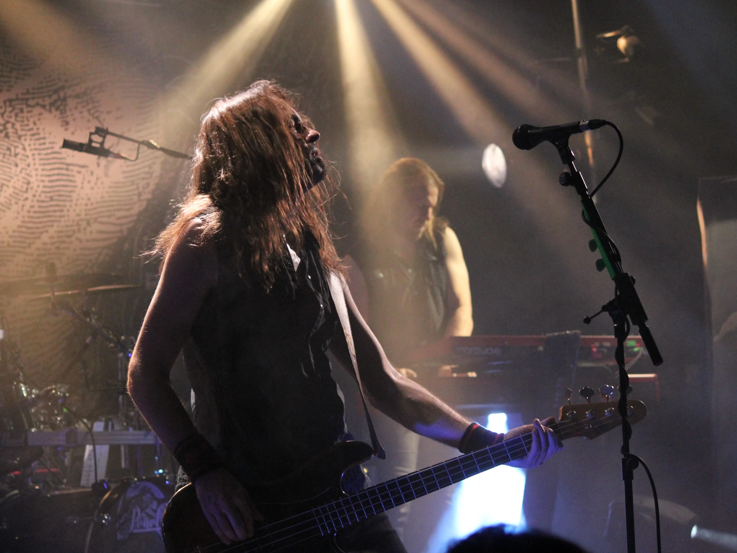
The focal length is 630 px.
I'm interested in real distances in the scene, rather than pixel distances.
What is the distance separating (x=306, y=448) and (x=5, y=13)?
499cm

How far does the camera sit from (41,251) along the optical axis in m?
5.12

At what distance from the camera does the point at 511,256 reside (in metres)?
5.99

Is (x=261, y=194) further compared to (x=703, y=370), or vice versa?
(x=703, y=370)

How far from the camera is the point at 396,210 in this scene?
504 cm

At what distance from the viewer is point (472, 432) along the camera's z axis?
2034 mm

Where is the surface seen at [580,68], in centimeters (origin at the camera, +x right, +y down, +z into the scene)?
(178, -174, 529)

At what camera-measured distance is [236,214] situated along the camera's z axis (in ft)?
6.31

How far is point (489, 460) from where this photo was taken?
1.97 meters

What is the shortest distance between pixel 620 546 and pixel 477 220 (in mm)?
3109

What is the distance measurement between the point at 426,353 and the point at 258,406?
2.15m

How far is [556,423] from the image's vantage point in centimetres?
204

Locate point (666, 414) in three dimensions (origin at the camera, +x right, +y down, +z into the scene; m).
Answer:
(2.32, 1.07, 4.90)

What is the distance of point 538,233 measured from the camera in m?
5.95

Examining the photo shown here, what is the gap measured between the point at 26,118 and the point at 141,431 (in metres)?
2.76

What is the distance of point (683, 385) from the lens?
5011 millimetres

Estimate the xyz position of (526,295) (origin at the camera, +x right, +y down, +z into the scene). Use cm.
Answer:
(148, 17, 590)

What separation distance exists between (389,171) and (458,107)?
133 cm

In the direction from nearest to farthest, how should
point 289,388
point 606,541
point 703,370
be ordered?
point 289,388 → point 606,541 → point 703,370

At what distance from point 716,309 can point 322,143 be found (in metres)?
3.55

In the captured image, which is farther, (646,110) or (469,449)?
(646,110)

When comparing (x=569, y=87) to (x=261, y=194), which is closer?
(x=261, y=194)

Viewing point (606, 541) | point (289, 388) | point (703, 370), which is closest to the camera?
point (289, 388)
